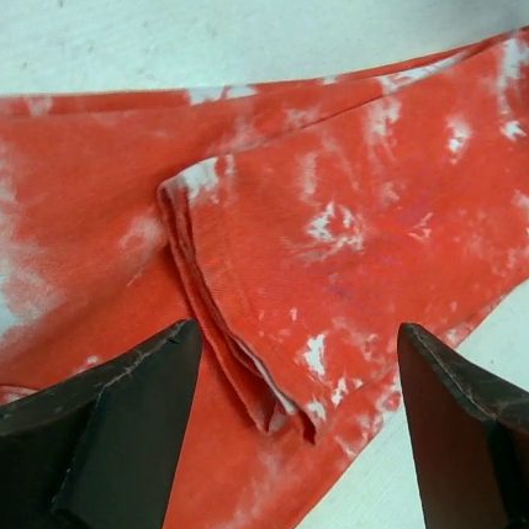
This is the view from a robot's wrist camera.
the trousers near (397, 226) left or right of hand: Right
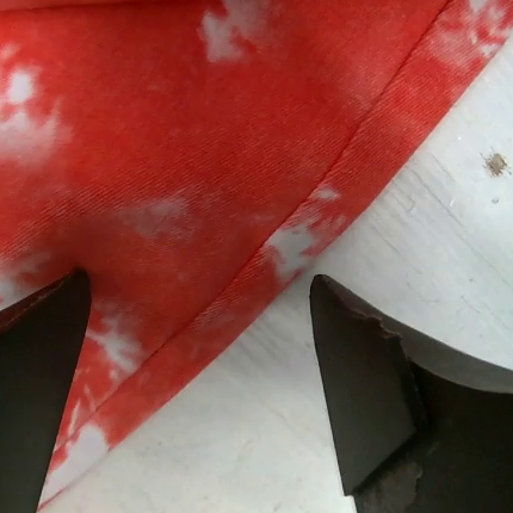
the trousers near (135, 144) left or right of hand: Left
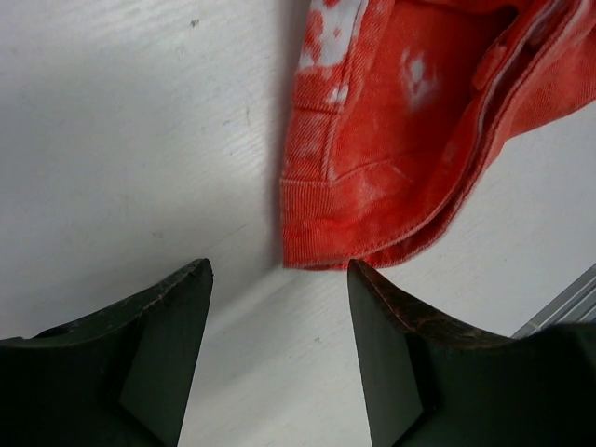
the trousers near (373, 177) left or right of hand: Right
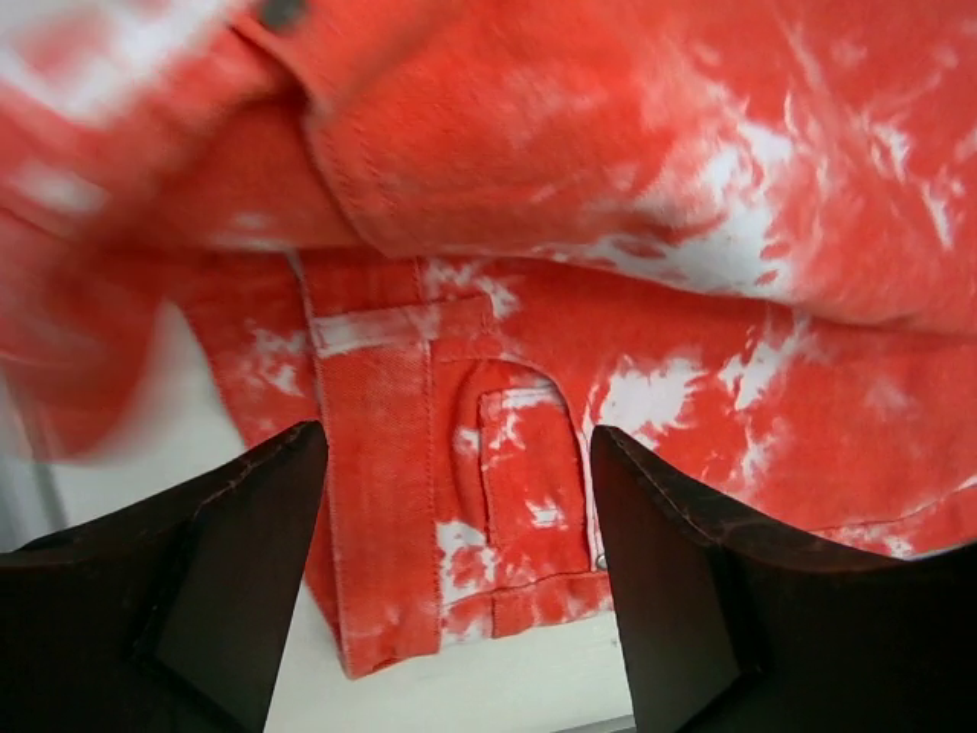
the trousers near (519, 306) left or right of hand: Right
